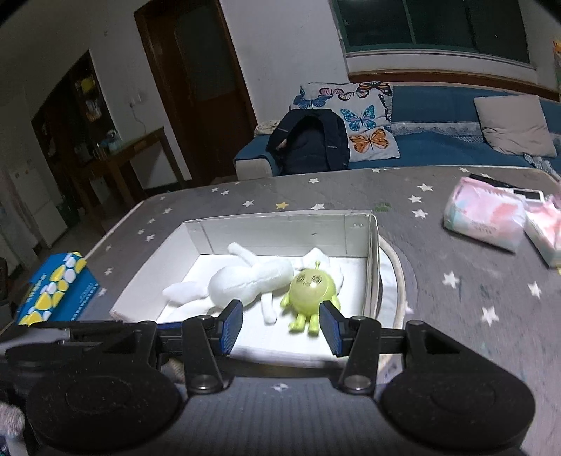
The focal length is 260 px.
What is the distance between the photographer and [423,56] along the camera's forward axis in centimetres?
151.1

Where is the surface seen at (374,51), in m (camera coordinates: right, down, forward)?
(0.809, -1.638, 1.661)

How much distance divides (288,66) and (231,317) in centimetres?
198.4

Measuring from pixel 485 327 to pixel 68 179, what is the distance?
15.538ft

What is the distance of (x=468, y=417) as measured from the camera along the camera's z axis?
33 millimetres

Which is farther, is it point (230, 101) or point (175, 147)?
point (175, 147)

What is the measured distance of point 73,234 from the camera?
2930 mm

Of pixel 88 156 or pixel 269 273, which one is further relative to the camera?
pixel 88 156

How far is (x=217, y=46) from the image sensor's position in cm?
171.2

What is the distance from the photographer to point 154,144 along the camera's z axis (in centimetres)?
227.3

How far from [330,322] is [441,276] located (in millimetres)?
226

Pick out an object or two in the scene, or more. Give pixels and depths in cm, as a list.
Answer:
- bench (473, 298): 22.4 cm

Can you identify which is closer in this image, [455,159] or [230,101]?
[455,159]

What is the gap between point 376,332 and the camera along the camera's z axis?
85 mm

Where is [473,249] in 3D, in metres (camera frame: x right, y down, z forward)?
(0.256, 0.007, 0.276)

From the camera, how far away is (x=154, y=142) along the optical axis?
210.8 cm

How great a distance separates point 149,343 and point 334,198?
1.406 ft

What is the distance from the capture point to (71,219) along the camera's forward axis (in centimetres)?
321.6
